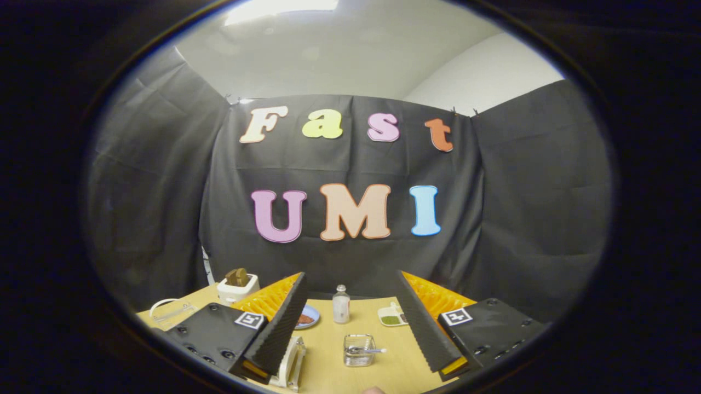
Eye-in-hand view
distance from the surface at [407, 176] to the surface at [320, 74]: 2.21m.
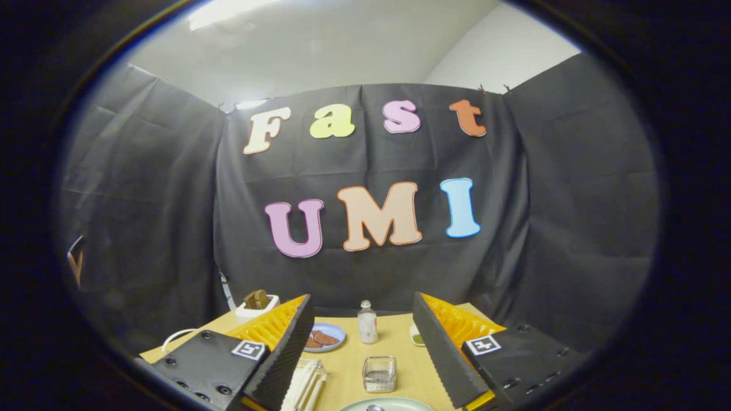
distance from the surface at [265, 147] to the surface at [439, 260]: 1.15m.
